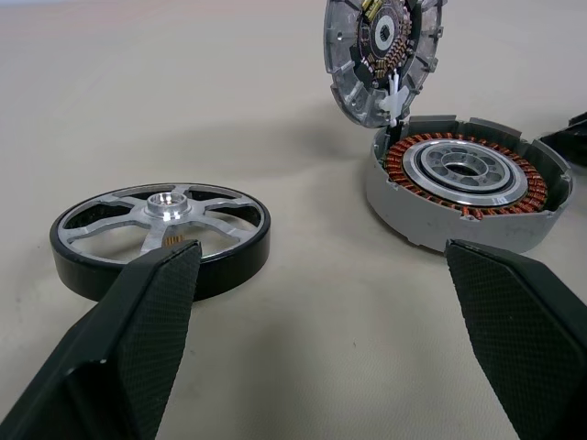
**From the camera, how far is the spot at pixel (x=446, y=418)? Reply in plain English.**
Measured from the camera, the spot at pixel (x=446, y=418) is 10.6 cm away.

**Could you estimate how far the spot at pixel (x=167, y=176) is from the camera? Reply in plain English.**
Measured from the camera, the spot at pixel (x=167, y=176) is 20.3 cm away.

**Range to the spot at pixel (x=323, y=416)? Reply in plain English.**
Looking through the camera, the spot at pixel (x=323, y=416) is about 11.1 cm away.

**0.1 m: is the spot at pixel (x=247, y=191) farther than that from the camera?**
yes

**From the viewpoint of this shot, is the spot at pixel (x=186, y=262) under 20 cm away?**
yes

